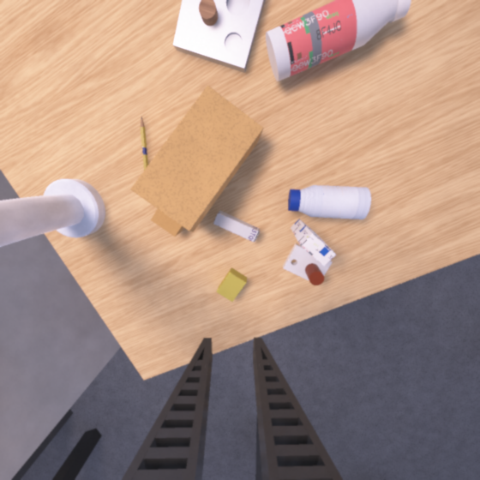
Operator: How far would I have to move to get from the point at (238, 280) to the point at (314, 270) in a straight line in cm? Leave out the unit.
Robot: 11
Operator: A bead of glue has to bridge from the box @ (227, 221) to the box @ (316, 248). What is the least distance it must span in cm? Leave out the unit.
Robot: 5
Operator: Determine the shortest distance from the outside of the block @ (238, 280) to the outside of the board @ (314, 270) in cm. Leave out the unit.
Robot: 6
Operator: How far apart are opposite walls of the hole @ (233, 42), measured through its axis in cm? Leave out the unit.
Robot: 2
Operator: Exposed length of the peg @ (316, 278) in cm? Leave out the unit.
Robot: 3
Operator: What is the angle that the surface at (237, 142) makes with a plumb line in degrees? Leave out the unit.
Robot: 73
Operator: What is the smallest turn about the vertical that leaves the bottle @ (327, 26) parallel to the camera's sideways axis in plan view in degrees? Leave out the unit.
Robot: 19
